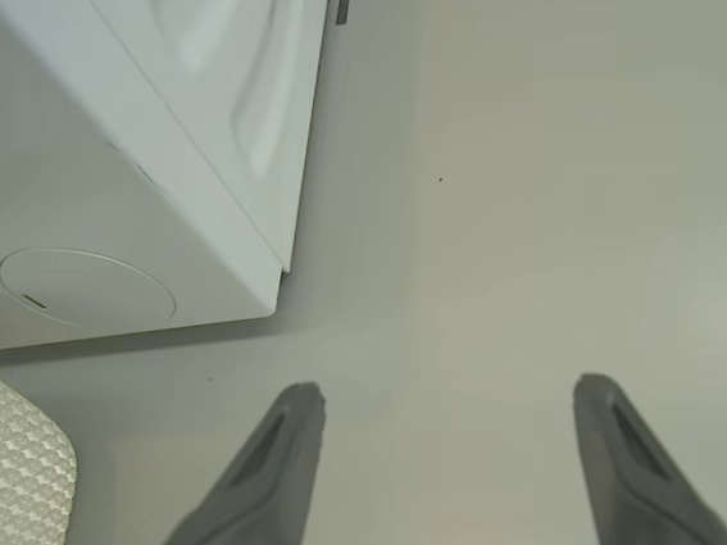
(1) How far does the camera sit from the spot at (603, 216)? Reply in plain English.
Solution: The z-distance from the camera to the spot at (603, 216) is 456 mm.
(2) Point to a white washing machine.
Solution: (144, 49)
